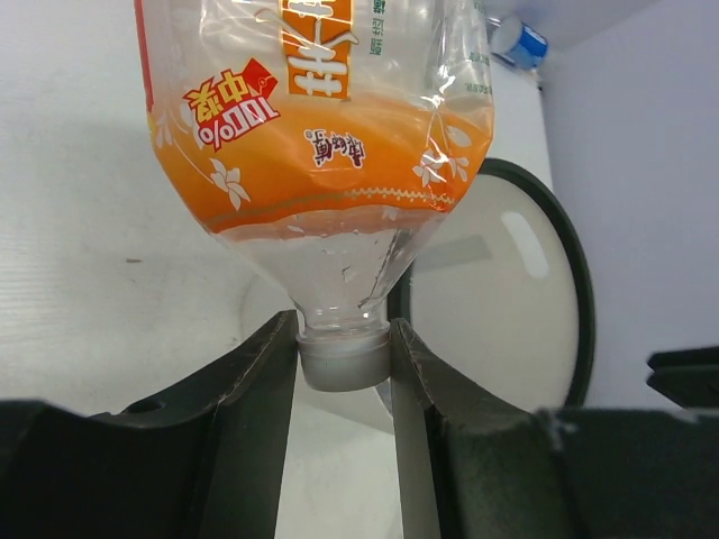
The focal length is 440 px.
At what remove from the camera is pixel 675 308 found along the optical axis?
0.710 meters

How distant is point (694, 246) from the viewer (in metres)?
0.687

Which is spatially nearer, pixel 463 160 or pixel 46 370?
pixel 463 160

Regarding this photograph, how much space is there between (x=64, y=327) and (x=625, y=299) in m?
0.819

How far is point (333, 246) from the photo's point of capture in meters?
0.119

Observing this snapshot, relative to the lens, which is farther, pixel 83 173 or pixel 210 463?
pixel 83 173

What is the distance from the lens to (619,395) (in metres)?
0.782

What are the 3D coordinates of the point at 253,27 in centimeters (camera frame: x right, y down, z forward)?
(-2.5, -5.9, 10.4)

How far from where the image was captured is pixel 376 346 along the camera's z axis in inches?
5.13

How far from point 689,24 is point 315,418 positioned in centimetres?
81.2

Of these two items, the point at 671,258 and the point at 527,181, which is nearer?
the point at 527,181

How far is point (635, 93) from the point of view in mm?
745

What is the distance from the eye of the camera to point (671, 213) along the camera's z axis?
27.94 inches

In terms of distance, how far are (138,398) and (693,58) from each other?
888 millimetres

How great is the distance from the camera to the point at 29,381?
1.049ft

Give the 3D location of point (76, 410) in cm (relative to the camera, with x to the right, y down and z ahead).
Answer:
(-21.5, 10.4, 33.5)

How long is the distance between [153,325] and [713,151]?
807 millimetres

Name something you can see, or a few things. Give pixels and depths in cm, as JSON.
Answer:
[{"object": "bottle", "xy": [315, 124], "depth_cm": 10.8}, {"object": "cap", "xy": [345, 362], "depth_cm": 12.7}]
